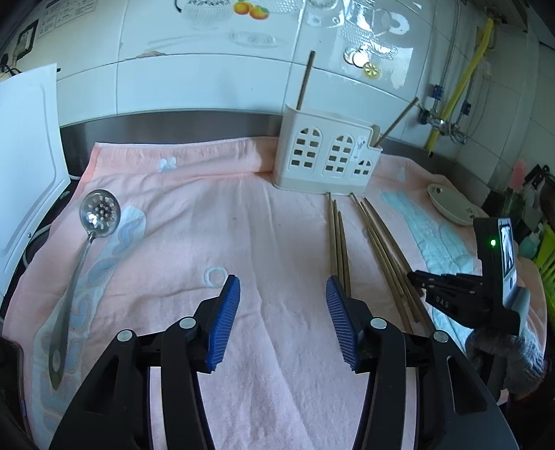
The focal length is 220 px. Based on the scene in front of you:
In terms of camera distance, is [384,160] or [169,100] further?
[384,160]

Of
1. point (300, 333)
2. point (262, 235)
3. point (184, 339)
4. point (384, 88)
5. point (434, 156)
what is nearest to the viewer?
point (184, 339)

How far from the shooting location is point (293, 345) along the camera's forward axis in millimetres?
180

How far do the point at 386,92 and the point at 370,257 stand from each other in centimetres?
38.5

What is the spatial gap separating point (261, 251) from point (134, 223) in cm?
17.6

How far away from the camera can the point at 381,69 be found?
35.6cm

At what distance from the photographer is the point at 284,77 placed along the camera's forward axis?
346 millimetres

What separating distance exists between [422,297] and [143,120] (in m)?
0.53

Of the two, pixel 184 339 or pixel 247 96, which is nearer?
pixel 184 339

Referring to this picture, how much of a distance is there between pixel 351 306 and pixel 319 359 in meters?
0.12

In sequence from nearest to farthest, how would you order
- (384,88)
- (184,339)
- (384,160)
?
(184,339) → (384,88) → (384,160)

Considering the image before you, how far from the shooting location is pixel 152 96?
0.31 meters

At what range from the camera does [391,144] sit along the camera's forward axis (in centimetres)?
46.4

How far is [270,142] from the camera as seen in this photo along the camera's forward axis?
1.269 feet

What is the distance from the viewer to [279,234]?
0.29 m

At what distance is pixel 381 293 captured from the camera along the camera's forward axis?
0.793 ft

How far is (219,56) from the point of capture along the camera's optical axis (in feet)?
0.96

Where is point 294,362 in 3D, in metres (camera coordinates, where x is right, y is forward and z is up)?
(0.014, 0.167, -0.120)

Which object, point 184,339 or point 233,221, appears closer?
point 184,339

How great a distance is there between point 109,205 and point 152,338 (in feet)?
0.79

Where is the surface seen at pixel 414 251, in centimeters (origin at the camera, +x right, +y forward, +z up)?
(22.9, 31.8, -4.5)

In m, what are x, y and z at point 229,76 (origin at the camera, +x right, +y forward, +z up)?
(-0.088, 0.324, 0.265)

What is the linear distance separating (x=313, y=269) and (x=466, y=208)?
0.56 metres
